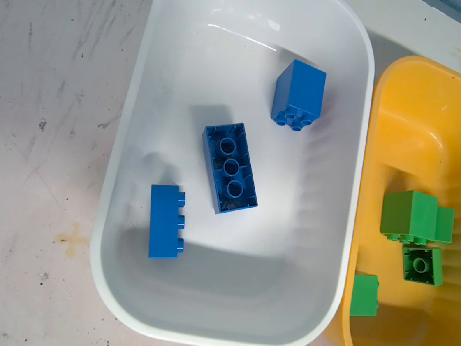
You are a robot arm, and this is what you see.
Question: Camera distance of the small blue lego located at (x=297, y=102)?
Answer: approx. 8.8 inches

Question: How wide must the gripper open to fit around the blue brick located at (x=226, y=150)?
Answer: approx. 1.4 inches

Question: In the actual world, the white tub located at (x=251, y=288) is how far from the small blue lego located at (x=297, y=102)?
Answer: approx. 5.8 inches

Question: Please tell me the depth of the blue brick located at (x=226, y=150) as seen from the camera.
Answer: approx. 8.8 inches

